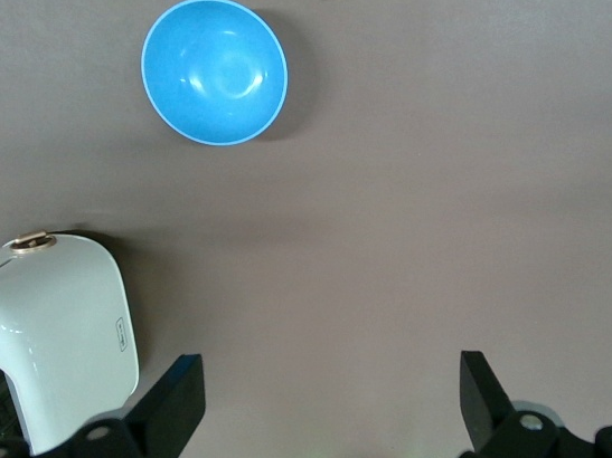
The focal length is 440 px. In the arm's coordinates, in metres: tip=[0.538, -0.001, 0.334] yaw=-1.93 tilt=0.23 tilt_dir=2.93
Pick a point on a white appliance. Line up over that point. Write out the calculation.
White appliance: at (63, 339)
Going straight down, the gripper lands at: (340, 157)
Offset right in the picture ~ -0.268 m
Offset up in the picture ~ -0.140 m
Picture right, in the arm's axes = (cos(yaw), sin(yaw)) = (cos(-1.93), sin(-1.93)) = (-0.352, -0.936)
Picture up, in the arm's axes = (-sin(yaw), cos(yaw)) = (0.936, -0.352)
Move = offset right * picture right + offset up * picture up = -0.268 * (-0.352, -0.936) + (-0.140) * (0.936, -0.352) = (-0.037, 0.300) m
Goal = tip + move = (0.538, -0.001) + (-0.037, 0.300) = (0.501, 0.299) m
Length of the move = sqrt((-0.037)**2 + 0.300**2) = 0.302 m
Lined up before the move (within 0.02 m)? 0.302 >= 0.02, so no
